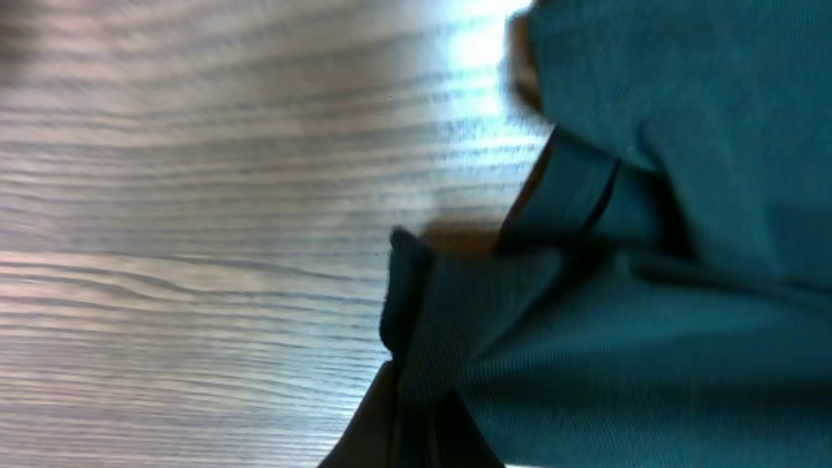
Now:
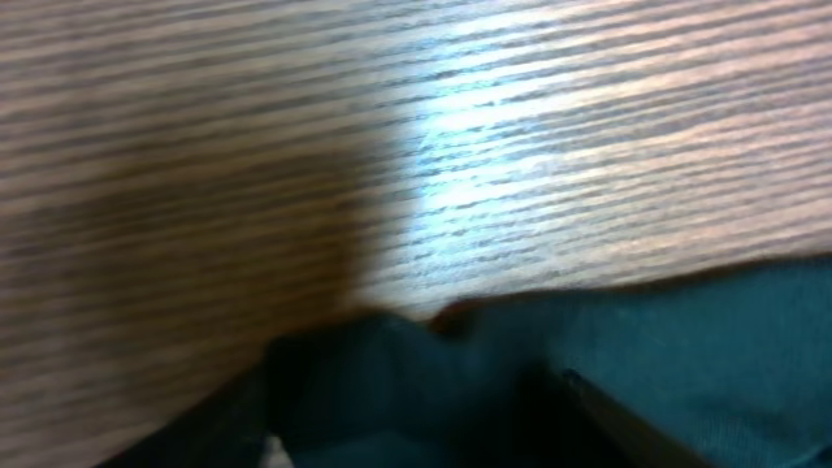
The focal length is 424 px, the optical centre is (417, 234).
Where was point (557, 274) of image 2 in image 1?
out of view
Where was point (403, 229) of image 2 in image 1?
out of view
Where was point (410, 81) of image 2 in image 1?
out of view
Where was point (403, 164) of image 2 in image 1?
out of view
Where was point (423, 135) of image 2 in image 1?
out of view
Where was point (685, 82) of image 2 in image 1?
out of view
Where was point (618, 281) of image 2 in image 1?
out of view
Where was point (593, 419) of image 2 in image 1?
on the gripper
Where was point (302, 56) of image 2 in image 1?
out of view
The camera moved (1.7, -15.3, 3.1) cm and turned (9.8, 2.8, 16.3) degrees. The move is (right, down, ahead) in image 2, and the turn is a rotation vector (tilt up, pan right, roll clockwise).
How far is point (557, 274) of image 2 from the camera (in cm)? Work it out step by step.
Match in image 1: out of view, so can't triangulate
Depth ≈ 10.5 cm
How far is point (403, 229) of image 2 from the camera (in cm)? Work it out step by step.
Match in image 1: out of view, so can't triangulate
Depth ≈ 9.8 cm
